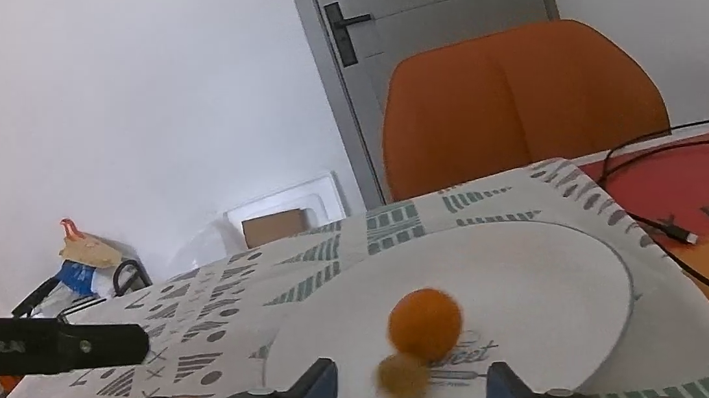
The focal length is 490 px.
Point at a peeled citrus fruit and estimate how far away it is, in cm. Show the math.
Position in the image: (425, 322)
Opposite edges: (392, 310), (458, 336)
Apparent size = √((458 − 392)² + (336 − 310)²) = 71 px
Real size ≈ 4.0 cm
Distance from the camera = focal length × real size / apparent size = 490 × 4.0 / 71 = 27.6 cm
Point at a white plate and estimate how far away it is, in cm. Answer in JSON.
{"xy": [544, 295], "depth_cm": 28.1}
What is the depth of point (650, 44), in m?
1.048
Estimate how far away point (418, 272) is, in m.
0.337
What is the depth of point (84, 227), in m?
1.772
